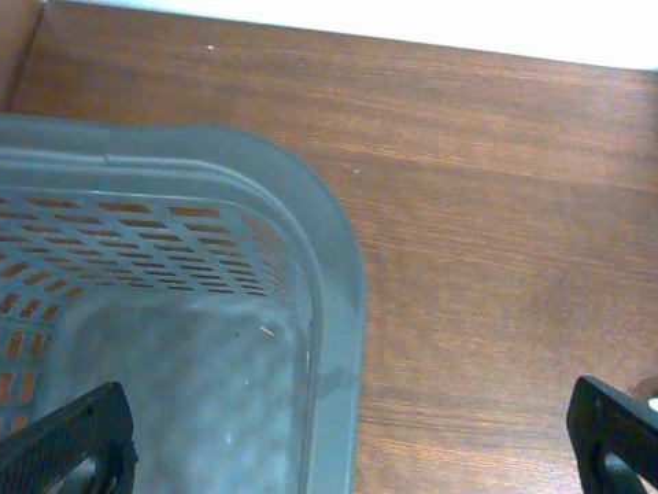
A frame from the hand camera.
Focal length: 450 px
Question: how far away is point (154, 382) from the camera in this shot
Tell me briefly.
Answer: The estimated depth of point (154, 382) from the camera is 41.7 centimeters.

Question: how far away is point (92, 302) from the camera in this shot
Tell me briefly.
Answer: The estimated depth of point (92, 302) from the camera is 43.4 centimeters.

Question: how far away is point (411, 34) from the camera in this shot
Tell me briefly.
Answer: The estimated depth of point (411, 34) from the camera is 50.9 centimeters.

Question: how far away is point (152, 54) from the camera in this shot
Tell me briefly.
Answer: The estimated depth of point (152, 54) from the camera is 52.6 centimeters.

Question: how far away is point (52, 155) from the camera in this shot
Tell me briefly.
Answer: The estimated depth of point (52, 155) from the camera is 18.9 centimeters.

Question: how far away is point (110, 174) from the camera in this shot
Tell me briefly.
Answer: The estimated depth of point (110, 174) from the camera is 19.4 centimeters.

